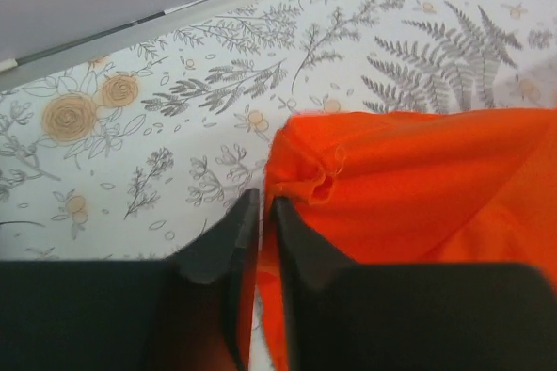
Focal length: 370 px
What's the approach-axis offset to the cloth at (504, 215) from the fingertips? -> Around 4.2 cm
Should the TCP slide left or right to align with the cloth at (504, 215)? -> Right
